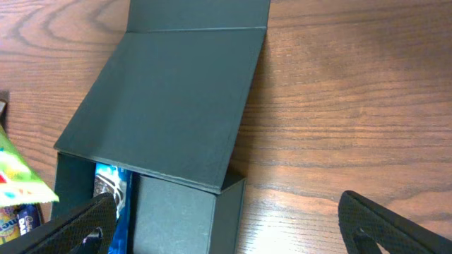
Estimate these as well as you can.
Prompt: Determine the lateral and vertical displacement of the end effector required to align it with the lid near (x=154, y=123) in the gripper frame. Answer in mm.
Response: Move 70 millimetres to the left and 21 millimetres down.

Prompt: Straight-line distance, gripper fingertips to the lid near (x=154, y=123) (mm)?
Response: About 153 millimetres straight-line.

